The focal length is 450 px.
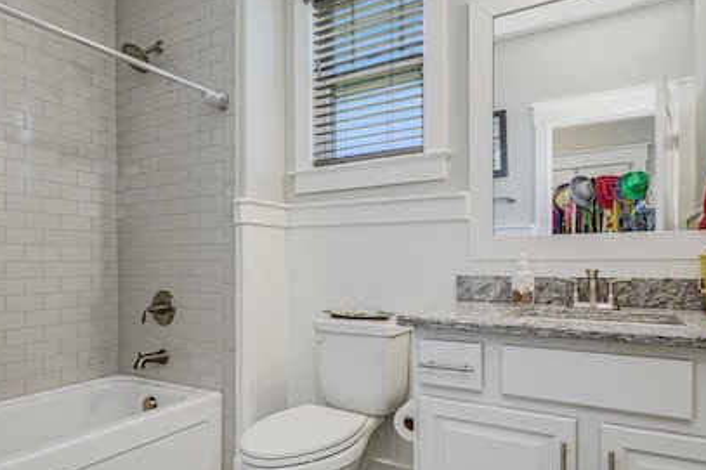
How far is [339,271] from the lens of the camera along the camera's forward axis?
2063 millimetres

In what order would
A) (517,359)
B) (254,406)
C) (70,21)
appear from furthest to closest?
(70,21) → (254,406) → (517,359)

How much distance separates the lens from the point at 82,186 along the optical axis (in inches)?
93.5

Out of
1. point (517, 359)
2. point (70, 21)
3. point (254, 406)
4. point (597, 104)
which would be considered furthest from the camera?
point (70, 21)

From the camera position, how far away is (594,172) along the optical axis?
1.57 m

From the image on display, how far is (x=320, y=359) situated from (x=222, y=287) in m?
0.60

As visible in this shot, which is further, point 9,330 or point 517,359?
point 9,330

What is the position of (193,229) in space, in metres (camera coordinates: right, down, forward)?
(-0.76, -0.02, 2.19)

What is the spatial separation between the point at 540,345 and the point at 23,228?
2280 millimetres

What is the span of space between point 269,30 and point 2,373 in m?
1.99

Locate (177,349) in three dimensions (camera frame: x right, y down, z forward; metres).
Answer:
(-0.85, 0.56, 2.21)

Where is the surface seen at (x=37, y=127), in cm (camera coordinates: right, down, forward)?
(-151, -51, 222)

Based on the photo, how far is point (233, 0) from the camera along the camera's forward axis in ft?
6.92

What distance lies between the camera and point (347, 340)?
1721mm

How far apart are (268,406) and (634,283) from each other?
5.25ft

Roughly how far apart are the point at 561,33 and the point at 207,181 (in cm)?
161

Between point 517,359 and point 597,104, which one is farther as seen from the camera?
point 597,104

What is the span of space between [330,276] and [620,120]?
1308 mm

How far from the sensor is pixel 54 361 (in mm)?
2228

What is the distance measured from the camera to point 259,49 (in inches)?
84.1

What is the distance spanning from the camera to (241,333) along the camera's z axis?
199cm

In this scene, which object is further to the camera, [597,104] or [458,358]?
[597,104]

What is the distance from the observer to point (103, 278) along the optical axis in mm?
2449
